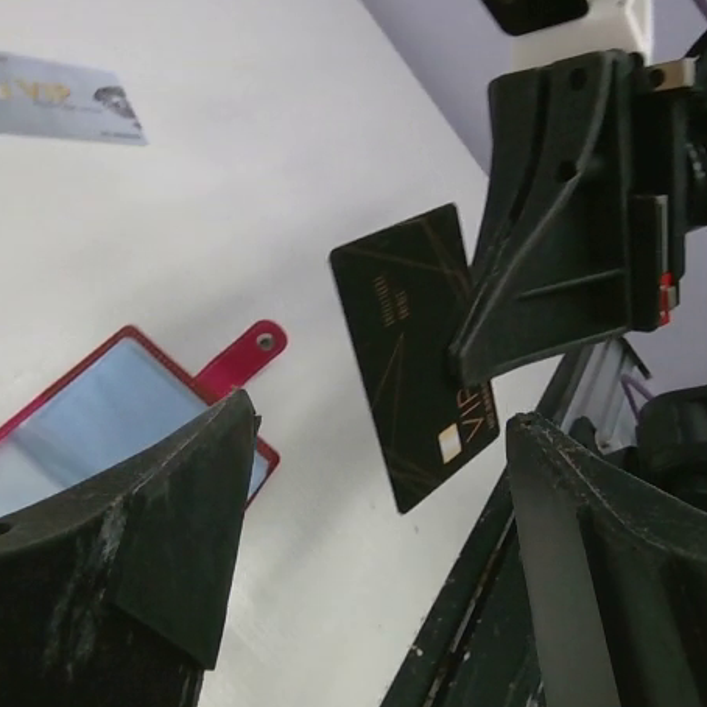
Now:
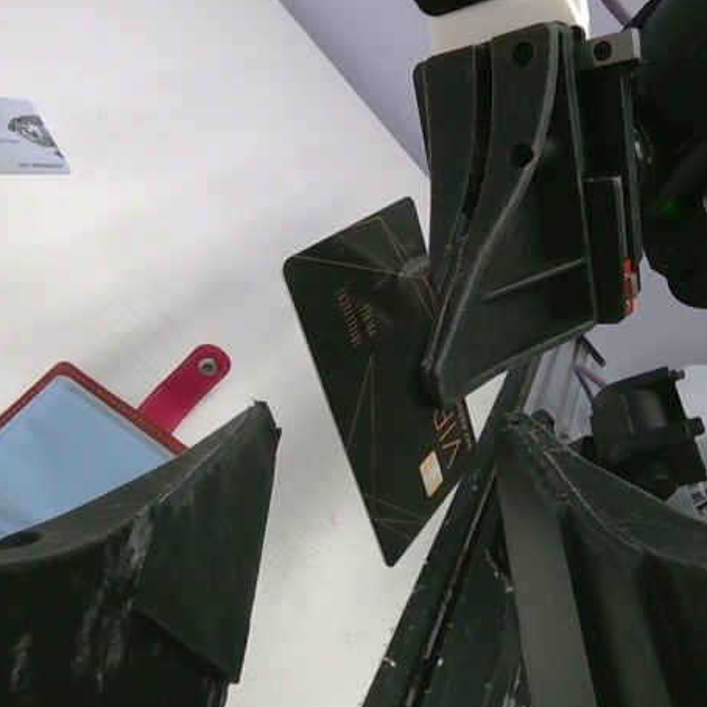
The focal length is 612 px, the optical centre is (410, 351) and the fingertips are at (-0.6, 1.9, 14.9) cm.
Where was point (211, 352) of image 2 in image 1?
[269, 328]
